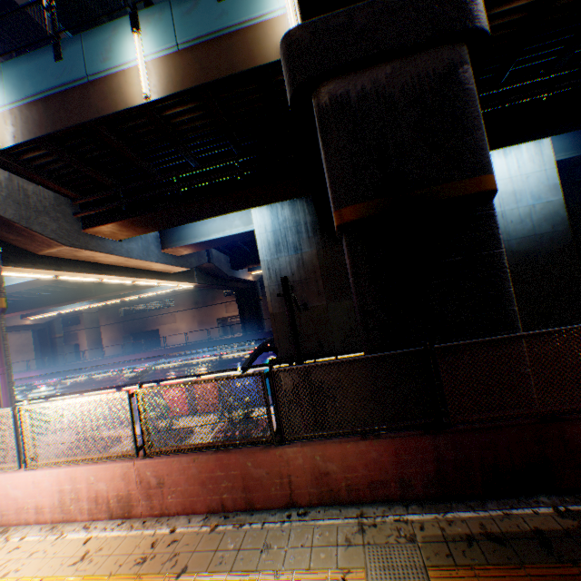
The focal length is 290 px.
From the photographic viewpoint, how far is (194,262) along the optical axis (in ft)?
69.8

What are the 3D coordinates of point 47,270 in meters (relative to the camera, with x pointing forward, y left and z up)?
(11.78, 9.85, 0.83)

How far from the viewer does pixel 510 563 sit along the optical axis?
3219mm

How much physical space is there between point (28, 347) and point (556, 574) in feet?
183

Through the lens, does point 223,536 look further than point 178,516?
No

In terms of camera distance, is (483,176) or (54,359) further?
(54,359)

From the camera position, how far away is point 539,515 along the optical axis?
12.3 feet

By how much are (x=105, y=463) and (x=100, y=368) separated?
21.8 meters

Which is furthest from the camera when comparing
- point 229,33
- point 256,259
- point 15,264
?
point 256,259

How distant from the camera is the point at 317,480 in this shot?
15.1 ft

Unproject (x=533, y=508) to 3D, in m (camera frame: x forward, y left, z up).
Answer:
(3.88, -3.24, -2.92)

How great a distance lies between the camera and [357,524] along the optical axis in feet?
13.6

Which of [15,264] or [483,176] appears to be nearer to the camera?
[483,176]

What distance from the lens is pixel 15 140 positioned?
8586 mm

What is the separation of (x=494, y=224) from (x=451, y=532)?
5.28 m

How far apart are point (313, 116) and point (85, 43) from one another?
6982 mm

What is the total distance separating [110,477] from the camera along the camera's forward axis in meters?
5.22

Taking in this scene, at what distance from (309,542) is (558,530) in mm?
3071

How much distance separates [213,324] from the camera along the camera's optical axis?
2023 inches

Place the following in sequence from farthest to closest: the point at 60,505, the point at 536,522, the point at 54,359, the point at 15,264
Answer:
the point at 54,359 → the point at 15,264 → the point at 60,505 → the point at 536,522

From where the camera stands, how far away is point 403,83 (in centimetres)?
604

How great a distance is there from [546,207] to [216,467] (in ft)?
58.5

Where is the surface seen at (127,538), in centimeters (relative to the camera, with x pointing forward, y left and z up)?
(469, 263, -401)
